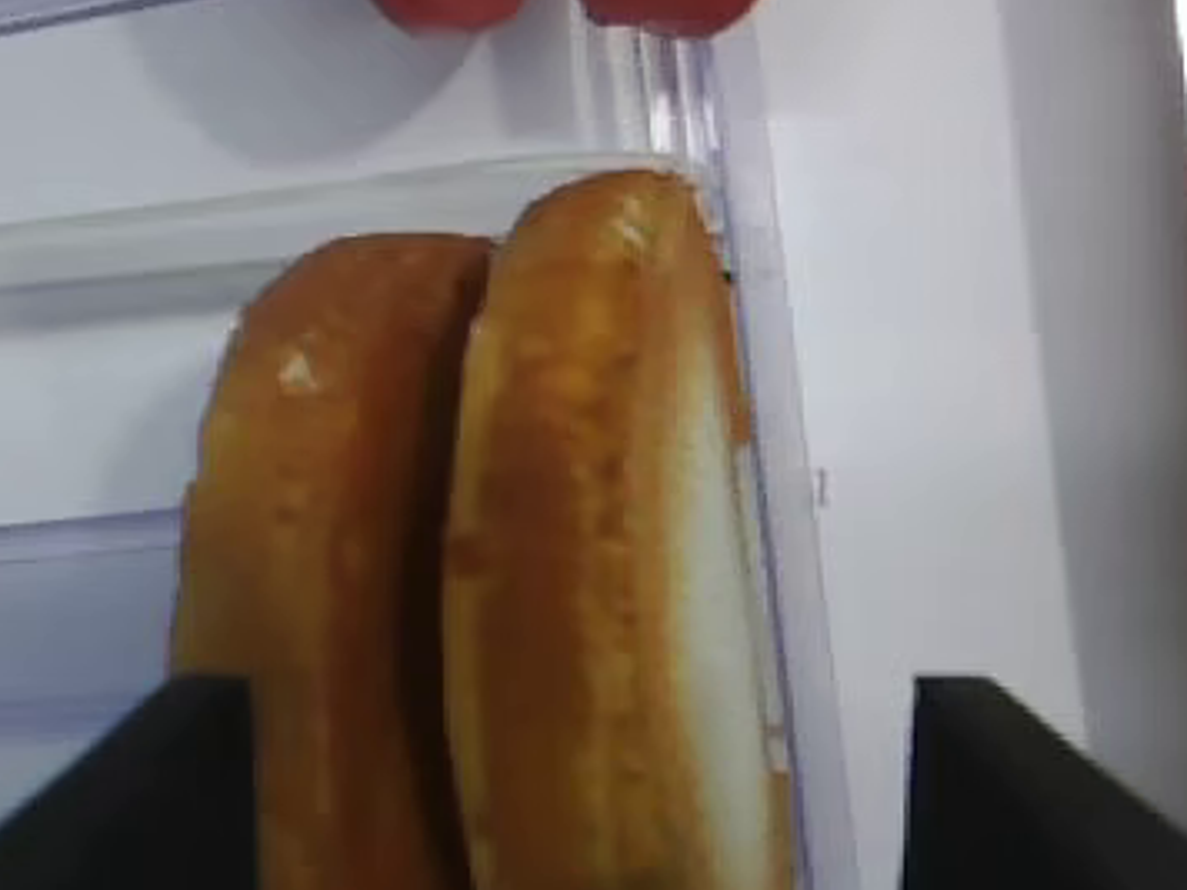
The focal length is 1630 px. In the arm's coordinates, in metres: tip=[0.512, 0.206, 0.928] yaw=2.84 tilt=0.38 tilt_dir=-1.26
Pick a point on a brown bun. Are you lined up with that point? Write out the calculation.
Brown bun: at (618, 745)
Spot straight below the gripper: (609, 763)
Offset right in the picture ≈ 0.001 m
Offset up in the picture ≈ 0.001 m
Picture right, in the arm's axes = (cos(yaw), sin(yaw)) = (cos(2.84), sin(2.84)) = (-0.955, 0.297)
Picture up, in the arm's axes = (-sin(yaw), cos(yaw)) = (-0.297, -0.955)
Move = offset right × picture right + offset up × picture up = 0.001 × (-0.955, 0.297) + 0.001 × (-0.297, -0.955) = (-0.001, -0.001) m
Goal = tip + move = (0.512, 0.206) + (-0.001, -0.001) = (0.511, 0.205) m
Distance to move = √((-0.001)² + (-0.001)²) = 0.001 m
Lined up (within 0.02 m)? 0.001 < 0.02, so yes
